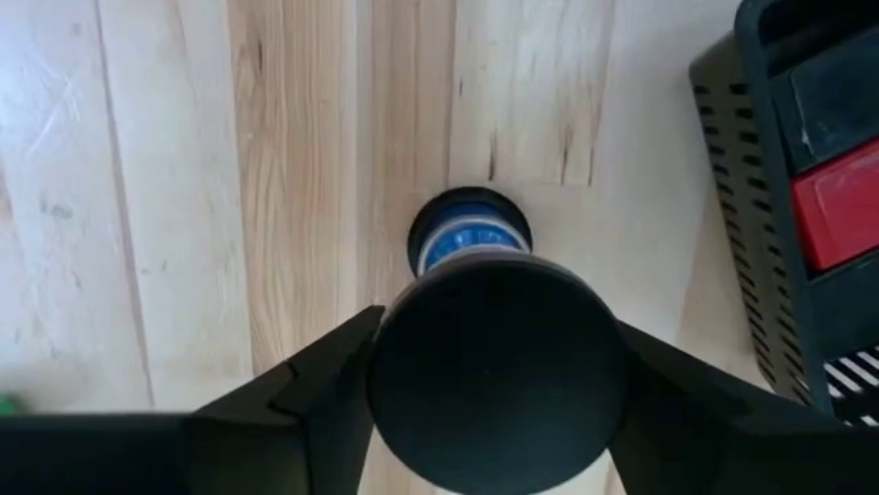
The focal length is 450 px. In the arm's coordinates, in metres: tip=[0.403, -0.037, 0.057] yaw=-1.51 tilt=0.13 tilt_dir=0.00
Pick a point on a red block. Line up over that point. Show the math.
Red block: at (838, 206)
Where the gripper would land: (483, 326)
Error right in the picture ≈ 0.124 m
Error up in the picture ≈ 0.025 m
Picture right, in the arm's axes = (cos(yaw), sin(yaw)) = (cos(-1.51), sin(-1.51)) = (0.061, -0.998)
Picture up, in the arm's axes = (-sin(yaw), cos(yaw)) = (0.998, 0.061)
Move = error right × picture right + error up × picture up = 0.124 × (0.061, -0.998) + 0.025 × (0.998, 0.061) = (0.033, -0.122) m
New position = tip + move = (0.403, -0.037) + (0.033, -0.122) = (0.436, -0.159) m
Distance to move = √(0.033² + (-0.122)²) = 0.126 m
Lined up already (within 0.02 m)? 0.126 ≥ 0.02, so no
